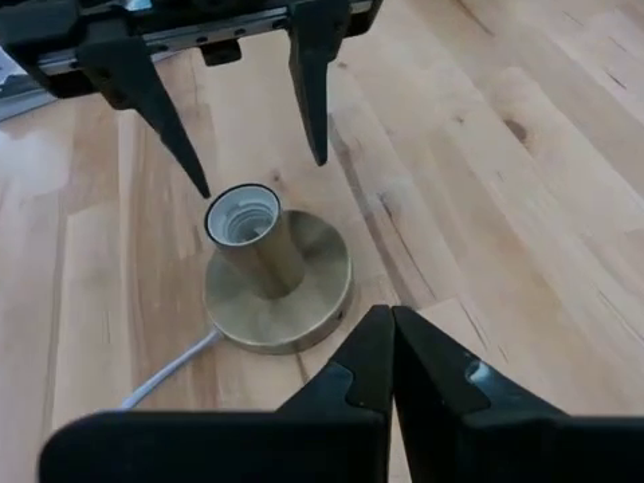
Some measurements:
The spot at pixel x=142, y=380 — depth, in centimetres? It's about 26.9 centimetres away.
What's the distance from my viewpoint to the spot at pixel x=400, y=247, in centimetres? 28.5 centimetres from the camera.
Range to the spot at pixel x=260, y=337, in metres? I'd estimate 0.256 metres.
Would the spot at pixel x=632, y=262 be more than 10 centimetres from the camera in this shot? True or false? true
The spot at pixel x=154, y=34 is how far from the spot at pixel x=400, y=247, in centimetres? Close to 18.3 centimetres.
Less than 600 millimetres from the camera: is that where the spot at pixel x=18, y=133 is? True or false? true
